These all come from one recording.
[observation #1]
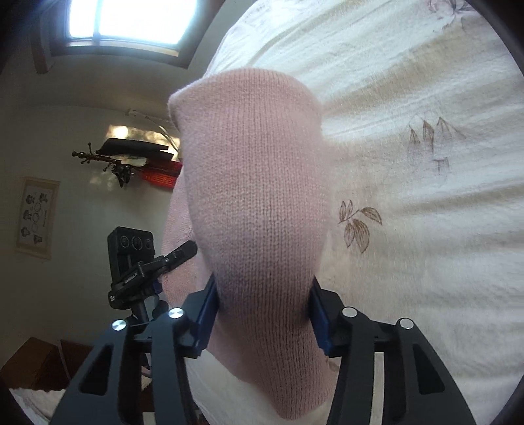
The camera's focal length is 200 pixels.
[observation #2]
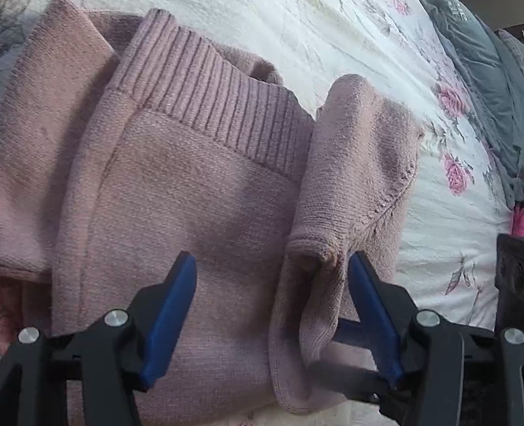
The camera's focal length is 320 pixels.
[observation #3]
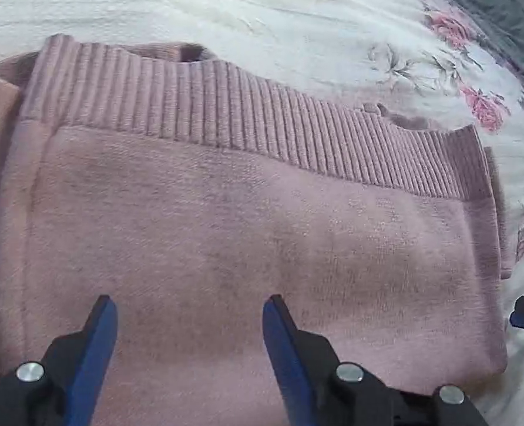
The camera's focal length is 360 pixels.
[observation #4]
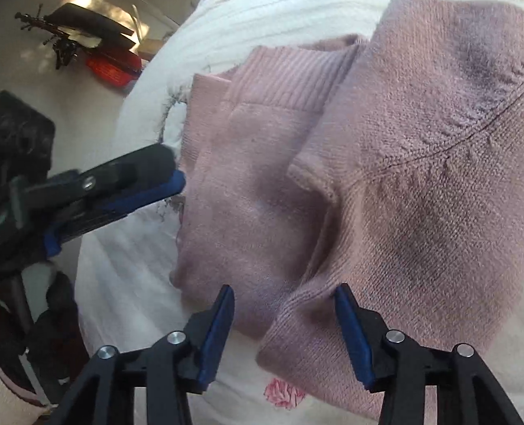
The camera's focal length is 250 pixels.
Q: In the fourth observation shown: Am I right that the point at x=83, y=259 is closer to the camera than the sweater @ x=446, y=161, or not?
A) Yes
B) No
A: B) No
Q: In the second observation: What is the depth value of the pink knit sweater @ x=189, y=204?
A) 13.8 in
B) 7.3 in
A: B) 7.3 in
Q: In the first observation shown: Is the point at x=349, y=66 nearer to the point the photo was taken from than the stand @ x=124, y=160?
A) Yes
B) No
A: A) Yes
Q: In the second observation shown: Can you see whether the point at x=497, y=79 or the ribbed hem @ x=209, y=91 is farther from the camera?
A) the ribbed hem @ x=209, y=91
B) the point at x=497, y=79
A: B) the point at x=497, y=79
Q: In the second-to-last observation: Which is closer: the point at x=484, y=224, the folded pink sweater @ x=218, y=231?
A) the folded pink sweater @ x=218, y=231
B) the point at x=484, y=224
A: A) the folded pink sweater @ x=218, y=231
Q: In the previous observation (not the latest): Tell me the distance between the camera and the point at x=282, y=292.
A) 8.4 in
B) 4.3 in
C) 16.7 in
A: A) 8.4 in
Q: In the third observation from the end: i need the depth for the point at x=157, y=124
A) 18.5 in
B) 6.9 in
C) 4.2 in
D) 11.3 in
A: B) 6.9 in
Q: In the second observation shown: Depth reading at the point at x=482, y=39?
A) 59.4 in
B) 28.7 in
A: B) 28.7 in
